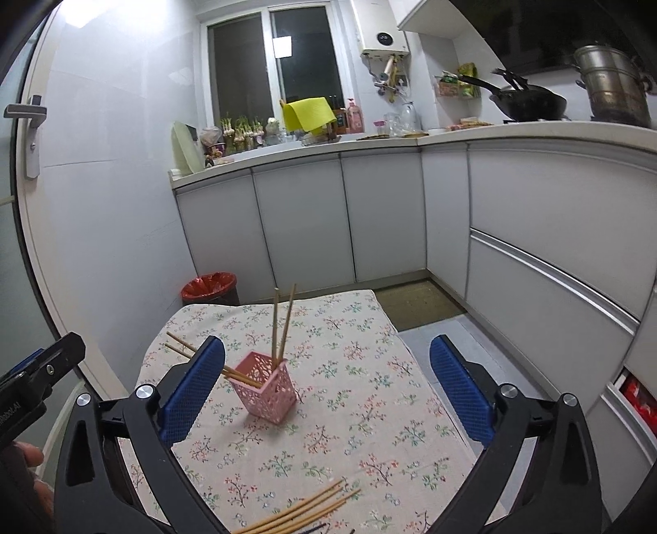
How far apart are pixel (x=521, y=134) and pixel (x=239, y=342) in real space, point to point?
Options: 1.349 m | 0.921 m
0.921 m
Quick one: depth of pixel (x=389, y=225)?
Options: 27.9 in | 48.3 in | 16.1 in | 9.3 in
48.3 in
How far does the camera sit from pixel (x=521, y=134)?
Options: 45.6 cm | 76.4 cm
45.6 cm
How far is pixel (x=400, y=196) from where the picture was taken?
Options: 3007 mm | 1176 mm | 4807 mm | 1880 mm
1176 mm
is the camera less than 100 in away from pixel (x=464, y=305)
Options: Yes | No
Yes
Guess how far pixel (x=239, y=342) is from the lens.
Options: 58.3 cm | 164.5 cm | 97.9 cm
58.3 cm
